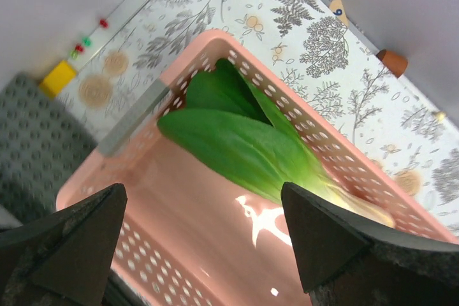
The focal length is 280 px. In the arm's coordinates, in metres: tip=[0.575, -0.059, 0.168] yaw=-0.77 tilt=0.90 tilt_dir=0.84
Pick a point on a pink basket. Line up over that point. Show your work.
Pink basket: pixel (204, 254)
Where the gripper would land: (213, 175)
Error right in the picture ≈ -0.011 m
Error up in the picture ≈ -0.090 m
Picture right, in the arm's axes = (cos(yaw), sin(yaw)) = (cos(-0.77), sin(-0.77)) = (0.718, -0.696)
Picture up, in the arm's axes = (-sin(yaw), cos(yaw)) = (0.696, 0.718)
Move = error right × picture right + error up × picture up = -0.011 × (0.718, -0.696) + (-0.090) × (0.696, 0.718) = (-0.071, -0.057) m
New position = tip + move = (0.575, -0.059) + (-0.071, -0.057) = (0.504, -0.116) m
Length of the move = √((-0.071)² + (-0.057)²) = 0.091 m
Lined up to begin with (within 0.02 m)? 0.091 ≥ 0.02, so no
